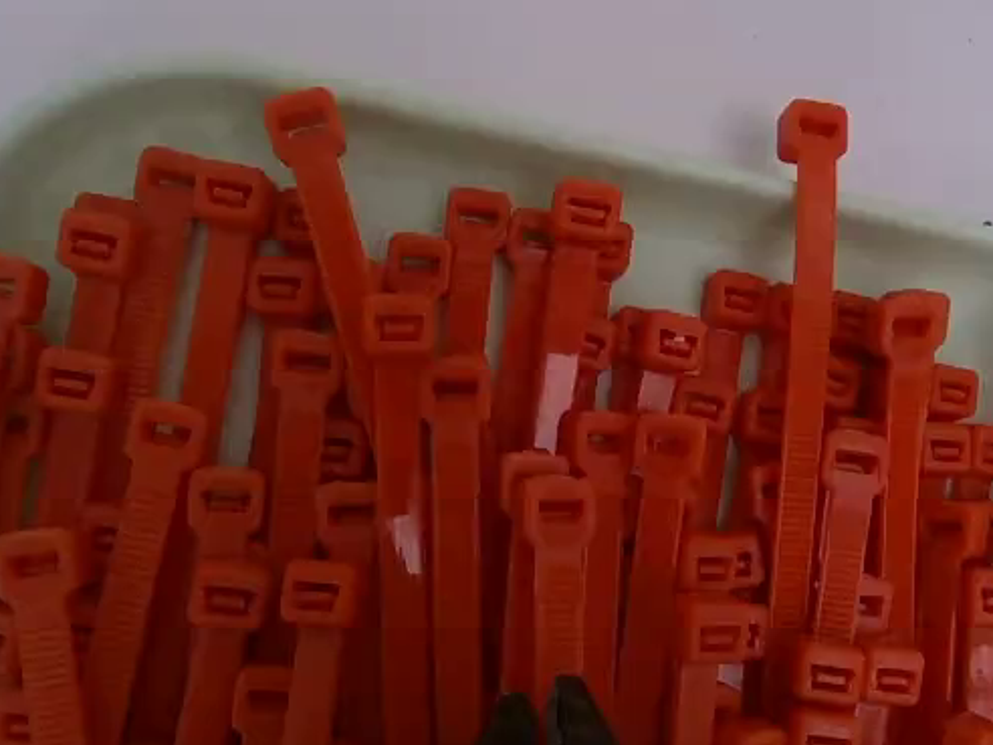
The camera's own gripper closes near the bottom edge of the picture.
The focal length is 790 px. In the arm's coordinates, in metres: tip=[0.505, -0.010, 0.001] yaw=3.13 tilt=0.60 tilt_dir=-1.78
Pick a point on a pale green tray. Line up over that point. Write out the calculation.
Pale green tray: pixel (683, 192)
Where the gripper would land: (534, 712)
Gap right in the image ≈ 0.022 m
Gap up in the image ≈ 0.074 m
Image right, in the arm's axes = (cos(yaw), sin(yaw)) = (cos(3.13), sin(3.13)) = (-1.000, 0.012)
Image up, in the arm's axes = (-sin(yaw), cos(yaw)) = (-0.012, -1.000)
Move = gap right × image right + gap up × image up = 0.022 × (-1.000, 0.012) + 0.074 × (-0.012, -1.000) = (-0.023, -0.074) m
Goal = tip + move = (0.505, -0.010) + (-0.023, -0.074) = (0.482, -0.084) m
Length of the move = √((-0.023)² + (-0.074)²) = 0.077 m
Already lined up (within 0.02 m)? 0.077 ≥ 0.02, so no
